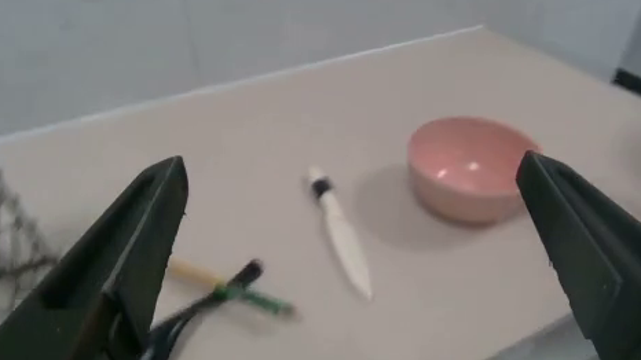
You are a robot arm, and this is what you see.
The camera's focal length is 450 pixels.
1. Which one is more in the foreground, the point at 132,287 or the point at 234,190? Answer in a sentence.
Between the point at 132,287 and the point at 234,190, the one that comes first in depth is the point at 132,287.
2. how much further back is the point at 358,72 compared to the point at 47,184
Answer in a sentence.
From the camera, the point at 358,72 is more distant than the point at 47,184 by 254 millimeters.
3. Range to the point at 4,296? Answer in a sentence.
The depth of the point at 4,296 is 418 millimeters.
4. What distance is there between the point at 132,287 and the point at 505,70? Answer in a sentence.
A string stretched from the point at 132,287 to the point at 505,70 would measure 857 millimeters.
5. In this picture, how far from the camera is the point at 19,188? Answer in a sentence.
The estimated depth of the point at 19,188 from the camera is 554 millimeters.
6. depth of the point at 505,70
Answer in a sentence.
The camera's distance to the point at 505,70 comes out to 826 millimeters.
